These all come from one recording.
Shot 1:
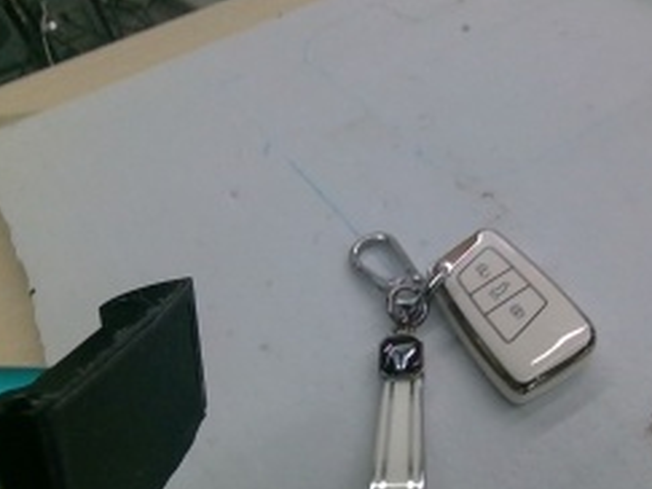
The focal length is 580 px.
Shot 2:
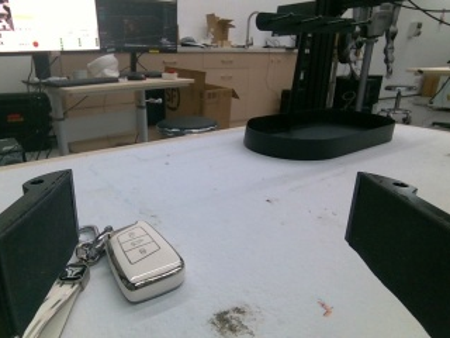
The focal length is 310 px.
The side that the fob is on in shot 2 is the left.
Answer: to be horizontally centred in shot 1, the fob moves left.
